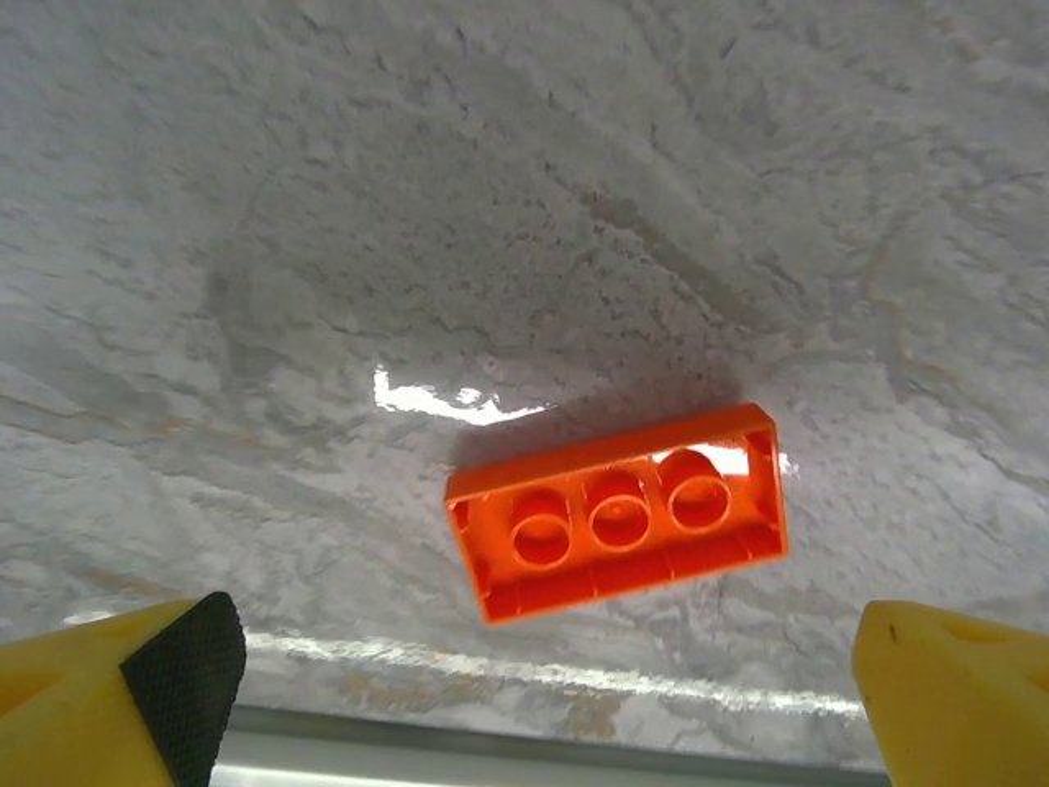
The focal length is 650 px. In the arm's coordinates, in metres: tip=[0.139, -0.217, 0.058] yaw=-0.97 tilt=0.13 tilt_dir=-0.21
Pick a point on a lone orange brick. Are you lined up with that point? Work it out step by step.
Lone orange brick: at (615, 532)
Going straight down, the gripper lands at: (524, 509)
Gap right in the picture ≈ 0.018 m
Gap up in the picture ≈ -0.007 m
Picture right, in the arm's axes = (cos(yaw), sin(yaw)) = (cos(-0.97), sin(-0.97)) = (0.565, -0.825)
Picture up, in the arm's axes = (-sin(yaw), cos(yaw)) = (0.825, 0.565)
Move = gap right · picture right + gap up · picture up = 0.018 · (0.565, -0.825) + (-0.007) · (0.825, 0.565) = (0.004, -0.019) m
Goal = tip + move = (0.139, -0.217) + (0.004, -0.019) = (0.143, -0.236) m
Length of the move = √(0.004² + (-0.019)²) = 0.019 m
Lined up (within 0.02 m)? 0.019 < 0.02, so yes
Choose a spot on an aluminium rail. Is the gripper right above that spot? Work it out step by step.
Aluminium rail: at (494, 759)
Going straight down, the gripper lands at: (524, 509)
Gap right in the picture ≈ -0.008 m
Gap up in the picture ≈ -0.083 m
Picture right, in the arm's axes = (cos(yaw), sin(yaw)) = (cos(-0.97), sin(-0.97)) = (0.565, -0.825)
Picture up, in the arm's axes = (-sin(yaw), cos(yaw)) = (0.825, 0.565)
Move = gap right · picture right + gap up · picture up = -0.008 · (0.565, -0.825) + (-0.083) · (0.825, 0.565) = (-0.073, -0.040) m
Goal = tip + move = (0.139, -0.217) + (-0.073, -0.040) = (0.066, -0.257) m
Length of the move = √((-0.073)² + (-0.040)²) = 0.083 m
Lined up (within 0.02 m)? 0.083 ≥ 0.02, so no
